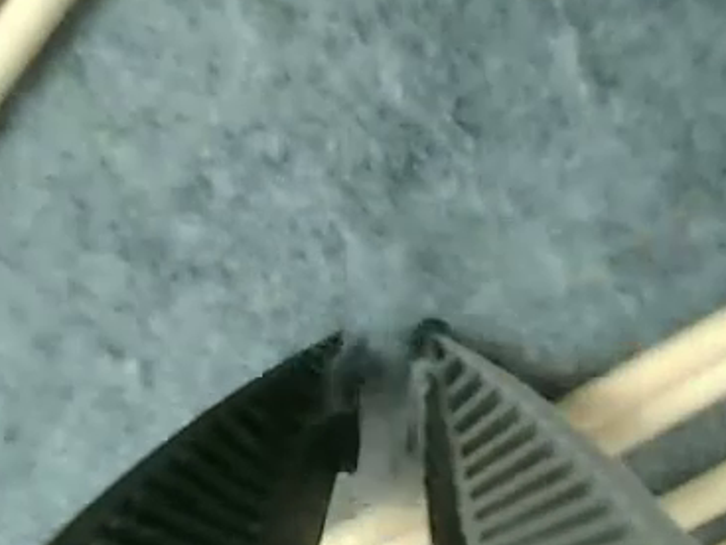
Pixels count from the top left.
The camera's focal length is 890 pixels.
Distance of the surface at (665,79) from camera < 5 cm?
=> Nope
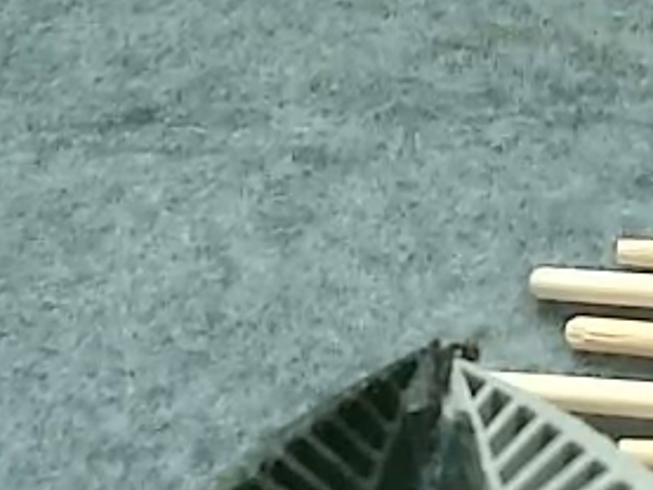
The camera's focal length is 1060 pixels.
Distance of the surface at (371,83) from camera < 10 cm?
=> Nope
